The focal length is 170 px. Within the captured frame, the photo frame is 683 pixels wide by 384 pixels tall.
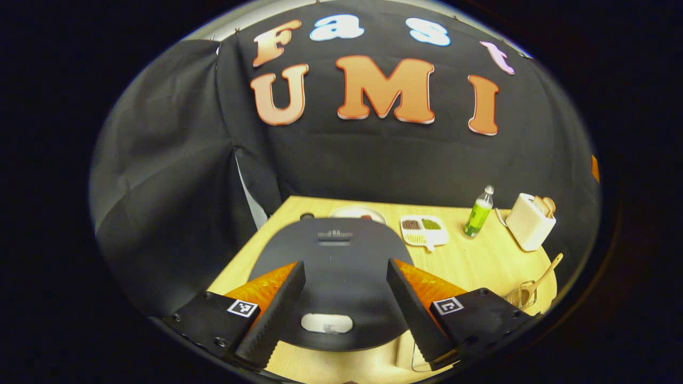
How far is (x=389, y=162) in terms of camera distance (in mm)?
645

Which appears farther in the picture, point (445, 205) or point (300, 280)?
point (445, 205)

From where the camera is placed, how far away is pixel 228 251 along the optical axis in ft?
2.749

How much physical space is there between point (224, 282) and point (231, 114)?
0.922 m

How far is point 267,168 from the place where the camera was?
0.918 m

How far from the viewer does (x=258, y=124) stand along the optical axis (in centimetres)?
75.1

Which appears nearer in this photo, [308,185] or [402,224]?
[402,224]

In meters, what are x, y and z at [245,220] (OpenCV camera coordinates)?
(-0.664, 0.192, 1.041)

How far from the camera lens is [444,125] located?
499 mm

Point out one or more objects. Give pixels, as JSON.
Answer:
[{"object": "closed rice cooker", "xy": [330, 266]}]

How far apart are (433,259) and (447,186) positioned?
1.257 ft

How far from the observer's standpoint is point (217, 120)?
67.2 cm

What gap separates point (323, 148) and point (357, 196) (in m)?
0.287

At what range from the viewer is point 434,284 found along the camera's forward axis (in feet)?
0.299

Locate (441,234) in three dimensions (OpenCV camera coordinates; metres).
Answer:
(0.322, 0.142, 0.472)

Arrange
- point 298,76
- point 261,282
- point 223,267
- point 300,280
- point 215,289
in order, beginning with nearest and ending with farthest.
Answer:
point 261,282
point 300,280
point 215,289
point 298,76
point 223,267

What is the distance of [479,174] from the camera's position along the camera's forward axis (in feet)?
1.783

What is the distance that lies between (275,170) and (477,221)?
3.212ft
